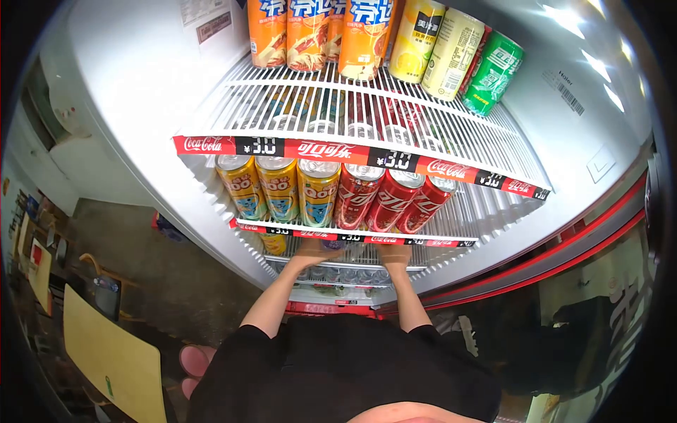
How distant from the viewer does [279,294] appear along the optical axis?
44.3 centimetres

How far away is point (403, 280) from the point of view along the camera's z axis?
526 millimetres

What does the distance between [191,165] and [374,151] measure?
0.213 metres

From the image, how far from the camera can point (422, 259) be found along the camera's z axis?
619mm

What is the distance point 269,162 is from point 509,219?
0.423 m

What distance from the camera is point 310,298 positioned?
1.140 m

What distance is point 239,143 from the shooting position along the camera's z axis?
186 mm

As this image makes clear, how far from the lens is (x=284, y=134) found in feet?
0.579

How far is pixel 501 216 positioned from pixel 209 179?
1.662 feet

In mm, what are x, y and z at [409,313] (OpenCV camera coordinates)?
(196, 264, 473)

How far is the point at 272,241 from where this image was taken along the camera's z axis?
50.9 centimetres

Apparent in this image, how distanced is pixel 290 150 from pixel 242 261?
1.214 feet

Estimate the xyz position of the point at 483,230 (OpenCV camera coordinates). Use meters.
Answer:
(0.322, 0.046, 0.375)

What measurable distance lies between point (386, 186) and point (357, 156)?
10.5 cm

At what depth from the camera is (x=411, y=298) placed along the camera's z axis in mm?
500

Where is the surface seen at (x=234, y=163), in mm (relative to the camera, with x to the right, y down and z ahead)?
(-127, -59, 257)

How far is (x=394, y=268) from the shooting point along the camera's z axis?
1.773ft

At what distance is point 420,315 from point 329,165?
0.446 meters
